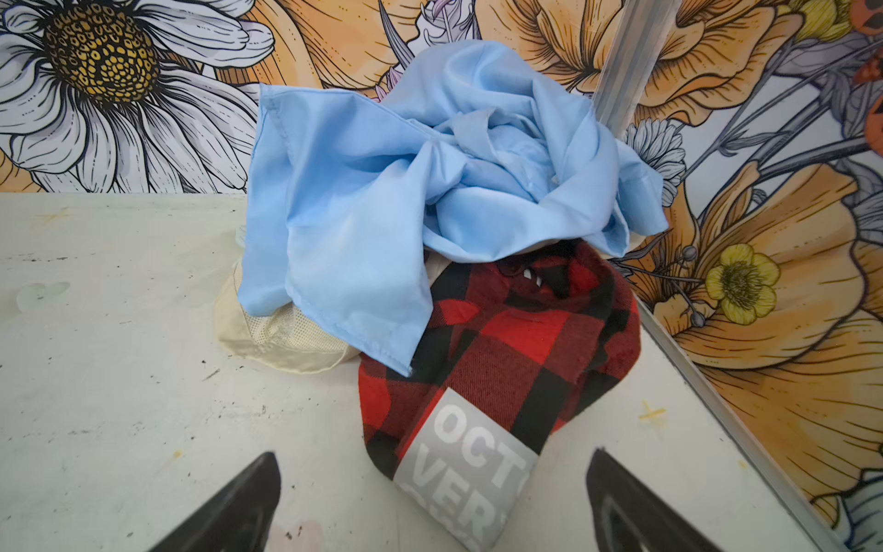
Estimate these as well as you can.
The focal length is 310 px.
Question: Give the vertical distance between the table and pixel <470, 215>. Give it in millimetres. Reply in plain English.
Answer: Relative to the table, the height of pixel <470, 215> is 109 mm.

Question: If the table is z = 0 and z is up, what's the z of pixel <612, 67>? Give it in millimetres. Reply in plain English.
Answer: Measured up from the table, pixel <612, 67> is at 149 mm.

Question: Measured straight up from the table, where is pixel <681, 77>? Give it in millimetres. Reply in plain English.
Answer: Measured up from the table, pixel <681, 77> is at 153 mm.

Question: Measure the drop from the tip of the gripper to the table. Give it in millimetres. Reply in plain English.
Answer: The fingertips are 97 mm off the table.

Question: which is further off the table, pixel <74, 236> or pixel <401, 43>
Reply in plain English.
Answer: Of pixel <74, 236> and pixel <401, 43>, pixel <401, 43> is higher.

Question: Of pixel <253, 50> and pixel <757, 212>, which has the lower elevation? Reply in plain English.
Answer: Of pixel <253, 50> and pixel <757, 212>, pixel <757, 212> is lower.

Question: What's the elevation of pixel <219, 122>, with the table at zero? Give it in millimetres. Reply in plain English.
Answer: Pixel <219, 122> is 70 mm above the table.

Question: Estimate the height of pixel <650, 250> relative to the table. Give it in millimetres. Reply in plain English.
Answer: Measured up from the table, pixel <650, 250> is at 0 mm.

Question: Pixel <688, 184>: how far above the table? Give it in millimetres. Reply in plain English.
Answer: Measured up from the table, pixel <688, 184> is at 78 mm.

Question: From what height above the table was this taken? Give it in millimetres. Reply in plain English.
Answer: The camera is 197 mm above the table.

